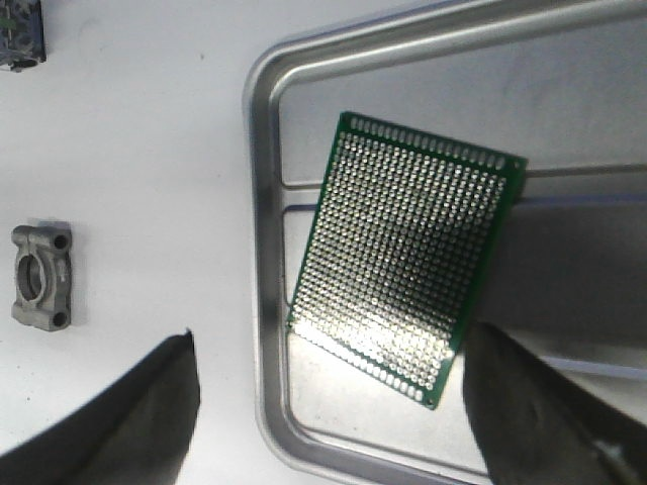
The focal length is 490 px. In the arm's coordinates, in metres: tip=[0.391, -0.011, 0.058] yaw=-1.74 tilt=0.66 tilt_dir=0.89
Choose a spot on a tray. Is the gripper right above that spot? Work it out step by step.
Tray: pixel (533, 80)
Going straight down, the gripper lands at: (414, 322)
Error right in the image: about 0.036 m
Error up in the image: about 0.070 m
Image right, in the arm's axes = (cos(yaw), sin(yaw)) = (cos(-1.74), sin(-1.74)) = (-0.168, -0.986)
Image up, in the arm's axes = (-sin(yaw), cos(yaw)) = (0.986, -0.168)
Move = error right * image right + error up * image up = 0.036 * (-0.168, -0.986) + 0.070 * (0.986, -0.168) = (0.063, -0.047) m
Goal = tip + move = (0.391, -0.011) + (0.063, -0.047) = (0.454, -0.058) m
Length of the move = sqrt(0.063^2 + (-0.047)^2) = 0.079 m
Lined up (within 0.02 m)? 0.079 >= 0.02, so no
